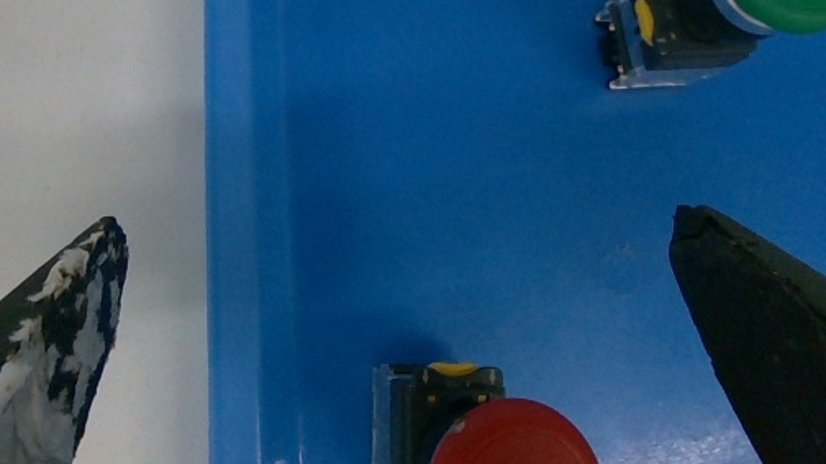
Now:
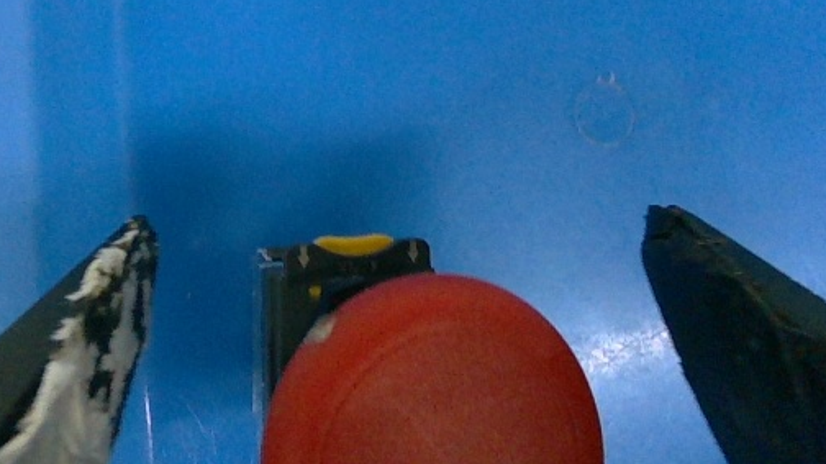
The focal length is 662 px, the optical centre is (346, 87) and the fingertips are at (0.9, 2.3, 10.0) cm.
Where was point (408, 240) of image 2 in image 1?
[489, 368]
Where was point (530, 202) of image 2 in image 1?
[567, 338]
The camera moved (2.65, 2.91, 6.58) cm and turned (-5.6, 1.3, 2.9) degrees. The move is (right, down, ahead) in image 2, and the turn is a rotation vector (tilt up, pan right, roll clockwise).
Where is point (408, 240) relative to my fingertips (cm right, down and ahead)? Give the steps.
Match in image 1: (489, 368)
Lens distortion: small
With the camera's turn undone = (489, 368) rotated by (5.6, -1.3, -2.9) degrees = (481, 287)
Shift in x = 481 - 408 = 73 px
Pixels from centre = 481 - 346 = 135 px
Depth = (focal length · move right - pixels from centre · move ahead) / shift = (662 · 2.65 - 135 · 6.58) / 73 = (1754.3 - 888.3) / 73 = 866 / 73 = 11.9 cm
Right of the camera = (x - centre x) · depth / focal length = (408 - 346) · 11.9 / 662 = 1.1 cm
Down from the camera = (y - centre y) · depth / focal length = (240 - 87) · 11.9 / 662 = 2.8 cm
Offset = (right, down, depth) - fingertips = (1.1, 2.8, 11.9) - (0.9, 2.3, 10.0) = (0.2, 0.5, 1.9) cm
Between the fingers? maybe
